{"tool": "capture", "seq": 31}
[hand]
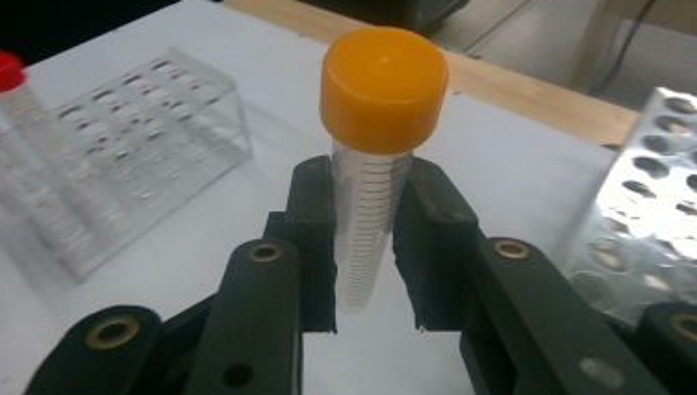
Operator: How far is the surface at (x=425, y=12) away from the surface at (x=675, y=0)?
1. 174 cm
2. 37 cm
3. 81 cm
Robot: 3
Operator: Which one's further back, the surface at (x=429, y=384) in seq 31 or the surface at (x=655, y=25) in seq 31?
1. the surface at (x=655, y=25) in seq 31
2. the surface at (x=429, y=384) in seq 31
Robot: 1
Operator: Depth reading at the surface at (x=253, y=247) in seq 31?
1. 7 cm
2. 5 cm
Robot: 1
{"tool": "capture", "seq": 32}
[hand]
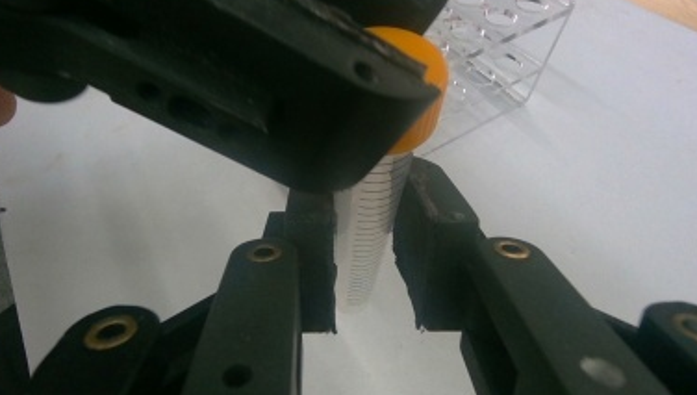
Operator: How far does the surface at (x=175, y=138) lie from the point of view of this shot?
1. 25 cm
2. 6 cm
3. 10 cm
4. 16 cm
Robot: 1
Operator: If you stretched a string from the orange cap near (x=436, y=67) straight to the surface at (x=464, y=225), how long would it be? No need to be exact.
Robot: 3 cm
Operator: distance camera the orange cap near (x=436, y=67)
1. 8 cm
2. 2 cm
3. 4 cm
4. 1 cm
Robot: 1
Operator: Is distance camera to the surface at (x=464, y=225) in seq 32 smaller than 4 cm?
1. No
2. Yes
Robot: 1
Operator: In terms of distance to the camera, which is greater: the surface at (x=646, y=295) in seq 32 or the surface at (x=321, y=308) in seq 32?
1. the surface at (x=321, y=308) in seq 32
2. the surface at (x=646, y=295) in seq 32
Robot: 2
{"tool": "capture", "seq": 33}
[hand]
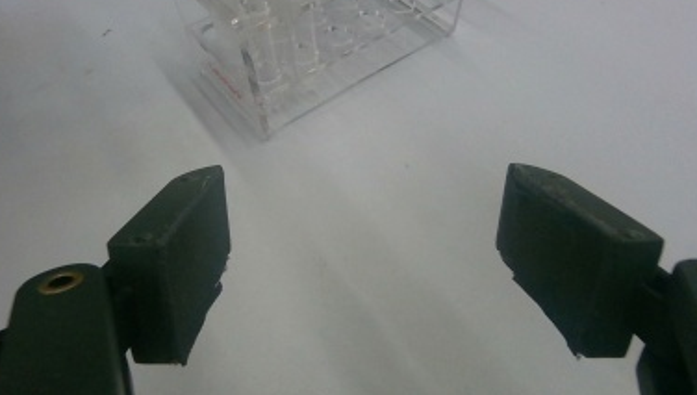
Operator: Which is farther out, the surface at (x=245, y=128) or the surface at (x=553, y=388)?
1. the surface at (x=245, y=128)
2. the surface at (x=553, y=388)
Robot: 1
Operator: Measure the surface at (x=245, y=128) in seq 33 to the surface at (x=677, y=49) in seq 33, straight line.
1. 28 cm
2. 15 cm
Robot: 1
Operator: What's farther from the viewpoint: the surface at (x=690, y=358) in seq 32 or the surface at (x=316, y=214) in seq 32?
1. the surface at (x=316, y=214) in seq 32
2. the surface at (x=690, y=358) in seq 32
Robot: 1
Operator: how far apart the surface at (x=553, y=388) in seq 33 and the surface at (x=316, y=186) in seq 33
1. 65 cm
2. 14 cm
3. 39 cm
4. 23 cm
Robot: 2
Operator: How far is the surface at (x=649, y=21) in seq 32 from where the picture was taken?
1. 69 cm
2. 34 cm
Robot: 2
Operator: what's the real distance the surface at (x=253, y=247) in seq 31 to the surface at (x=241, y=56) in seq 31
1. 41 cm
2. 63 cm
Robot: 1
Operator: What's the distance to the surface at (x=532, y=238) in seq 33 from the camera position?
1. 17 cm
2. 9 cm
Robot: 2
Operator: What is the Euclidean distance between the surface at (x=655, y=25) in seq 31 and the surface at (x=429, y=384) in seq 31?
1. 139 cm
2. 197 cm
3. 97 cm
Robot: 1
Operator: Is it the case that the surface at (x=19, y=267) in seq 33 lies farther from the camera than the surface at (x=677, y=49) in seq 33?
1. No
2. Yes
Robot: 1
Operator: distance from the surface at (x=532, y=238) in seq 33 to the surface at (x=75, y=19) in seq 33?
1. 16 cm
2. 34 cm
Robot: 2
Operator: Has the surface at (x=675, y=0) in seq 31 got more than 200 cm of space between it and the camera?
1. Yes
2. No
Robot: 2
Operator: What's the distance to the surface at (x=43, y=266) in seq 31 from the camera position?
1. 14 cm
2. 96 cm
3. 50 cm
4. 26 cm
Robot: 4
